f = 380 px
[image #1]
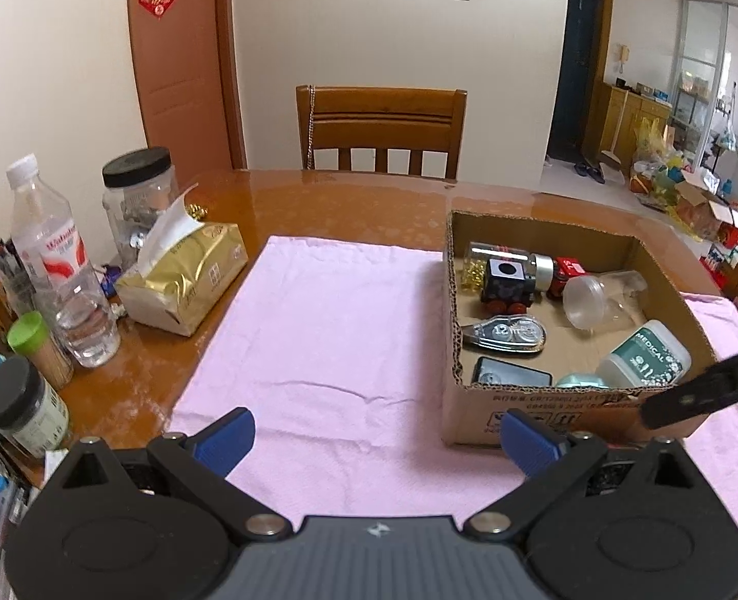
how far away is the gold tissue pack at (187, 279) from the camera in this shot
34.4 cm
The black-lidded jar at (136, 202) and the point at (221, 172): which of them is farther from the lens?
The point at (221, 172)
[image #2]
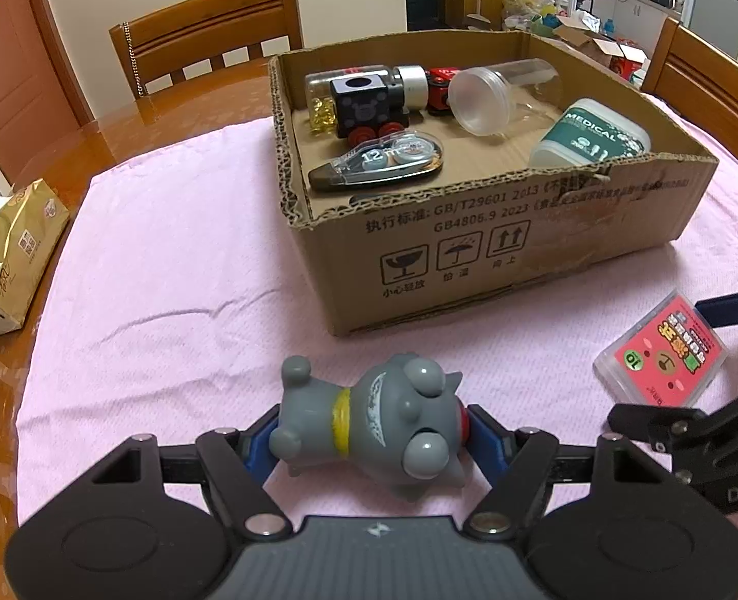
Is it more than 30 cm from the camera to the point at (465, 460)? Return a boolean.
False
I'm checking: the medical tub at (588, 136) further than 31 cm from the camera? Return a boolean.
False
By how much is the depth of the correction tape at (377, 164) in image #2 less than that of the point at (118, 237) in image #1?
17.5 cm
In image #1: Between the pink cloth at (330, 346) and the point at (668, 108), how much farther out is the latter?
218.5 cm
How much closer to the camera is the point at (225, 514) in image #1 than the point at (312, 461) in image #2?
6.2 cm
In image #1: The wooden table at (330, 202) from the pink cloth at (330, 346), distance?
30.0 cm
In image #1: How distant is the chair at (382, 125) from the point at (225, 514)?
86.8 cm
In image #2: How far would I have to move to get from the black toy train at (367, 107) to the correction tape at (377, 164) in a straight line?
4.7 cm
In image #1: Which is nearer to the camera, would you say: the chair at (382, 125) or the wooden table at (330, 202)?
The wooden table
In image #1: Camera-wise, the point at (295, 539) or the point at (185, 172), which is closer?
The point at (295, 539)
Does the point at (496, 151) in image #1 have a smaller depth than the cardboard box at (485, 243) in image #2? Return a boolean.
False
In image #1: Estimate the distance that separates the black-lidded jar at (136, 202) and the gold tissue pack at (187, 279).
13.7 cm
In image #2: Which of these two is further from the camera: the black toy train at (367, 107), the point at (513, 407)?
The black toy train at (367, 107)
